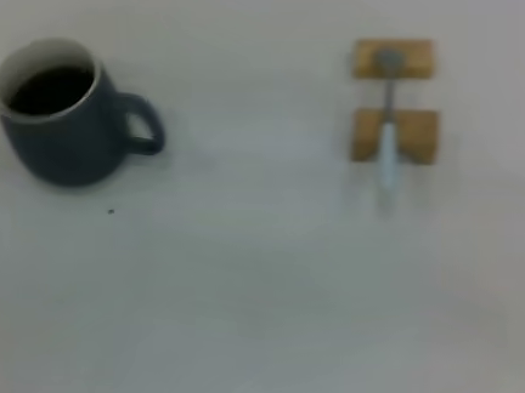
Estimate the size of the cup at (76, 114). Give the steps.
True span ≈ 11.1 cm
Edge pixels: (39, 40), (107, 176)
Apparent span = √((107 − 39)² + (176 − 40)²) = 152 px
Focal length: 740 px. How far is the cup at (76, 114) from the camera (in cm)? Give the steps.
Distance from the camera = focal length × true span / apparent span = 740 × 11.1 / 152 = 54.0 cm
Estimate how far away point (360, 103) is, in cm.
58.1
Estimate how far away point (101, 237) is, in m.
0.558
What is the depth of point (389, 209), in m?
0.535
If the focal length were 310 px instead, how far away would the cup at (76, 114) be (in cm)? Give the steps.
Distance from the camera = focal length × true span / apparent span = 310 × 11.1 / 152 = 22.6 cm
